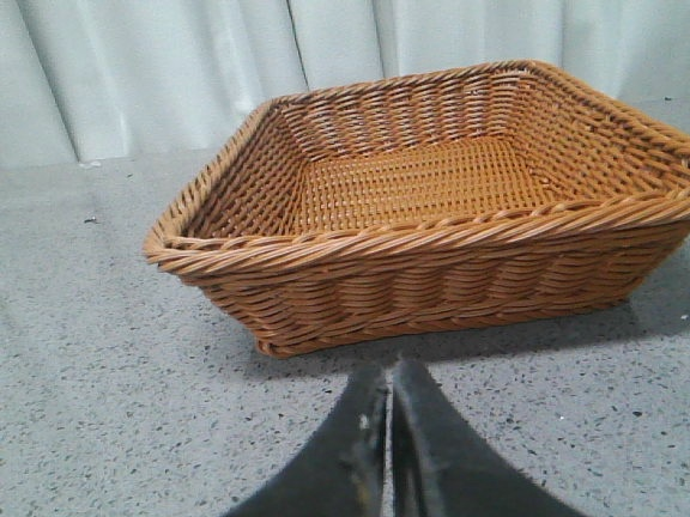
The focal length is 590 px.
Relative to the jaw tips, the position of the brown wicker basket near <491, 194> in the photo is higher.
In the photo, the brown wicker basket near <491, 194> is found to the right of the gripper.
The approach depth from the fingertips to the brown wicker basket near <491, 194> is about 28.1 centimetres.
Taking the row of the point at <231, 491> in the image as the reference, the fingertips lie above it.
